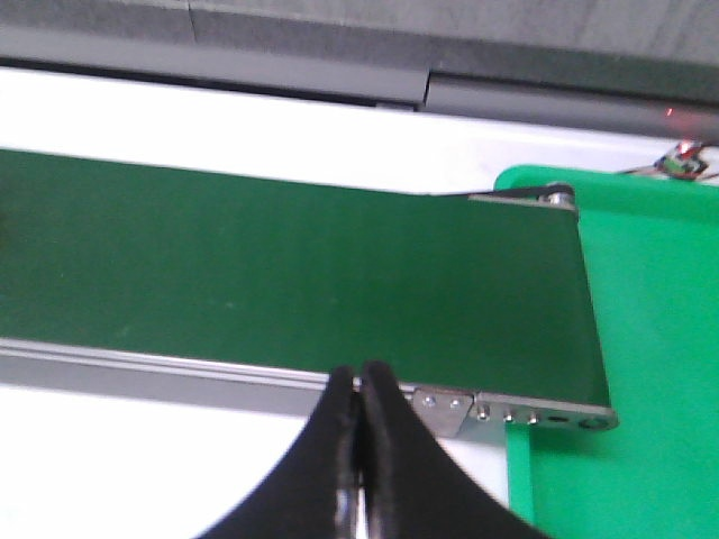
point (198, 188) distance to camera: 38.7 centimeters
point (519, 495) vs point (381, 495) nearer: Point (381, 495)
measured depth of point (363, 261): 35.8 centimeters
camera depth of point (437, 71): 53.2 centimeters
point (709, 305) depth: 43.6 centimeters
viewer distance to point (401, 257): 36.1 centimeters
